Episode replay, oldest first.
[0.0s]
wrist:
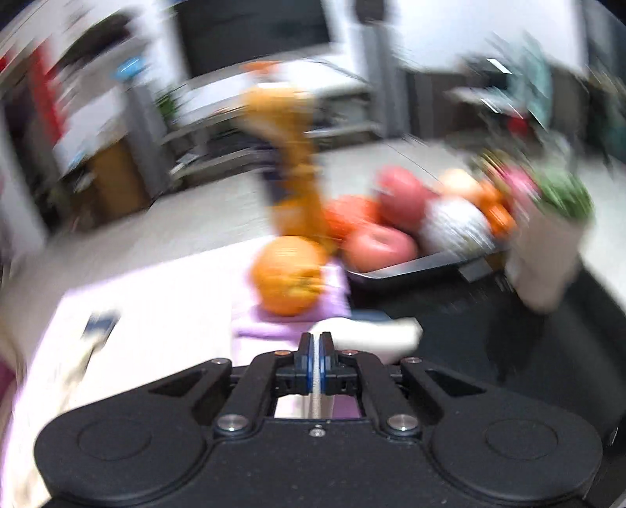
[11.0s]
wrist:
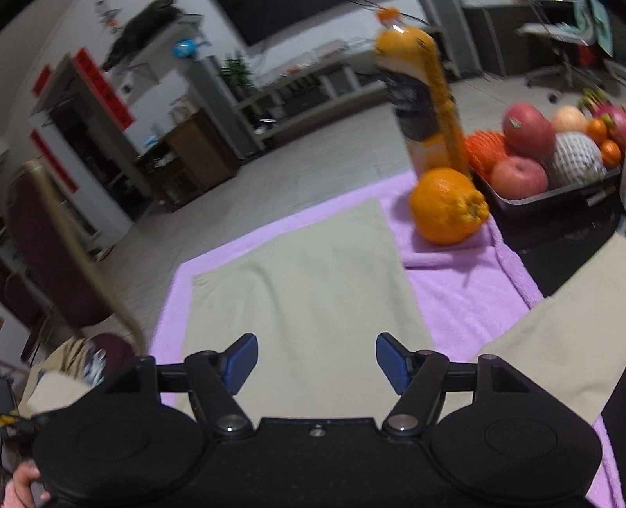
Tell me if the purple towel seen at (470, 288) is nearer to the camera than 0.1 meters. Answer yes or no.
no
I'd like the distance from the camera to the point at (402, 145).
around 1.33 meters
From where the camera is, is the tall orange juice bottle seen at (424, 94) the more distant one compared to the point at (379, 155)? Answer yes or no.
no
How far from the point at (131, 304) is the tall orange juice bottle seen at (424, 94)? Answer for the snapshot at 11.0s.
around 1.98 meters
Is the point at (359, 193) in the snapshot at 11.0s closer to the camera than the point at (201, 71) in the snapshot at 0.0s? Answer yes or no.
yes
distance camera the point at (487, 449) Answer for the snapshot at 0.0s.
around 0.04 meters
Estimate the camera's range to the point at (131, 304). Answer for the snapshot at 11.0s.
around 1.64 meters
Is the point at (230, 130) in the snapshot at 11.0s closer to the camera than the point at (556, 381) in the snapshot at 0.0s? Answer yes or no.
no
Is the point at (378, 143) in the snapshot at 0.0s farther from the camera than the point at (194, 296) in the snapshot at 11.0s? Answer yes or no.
yes
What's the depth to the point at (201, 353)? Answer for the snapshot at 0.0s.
around 0.27 meters
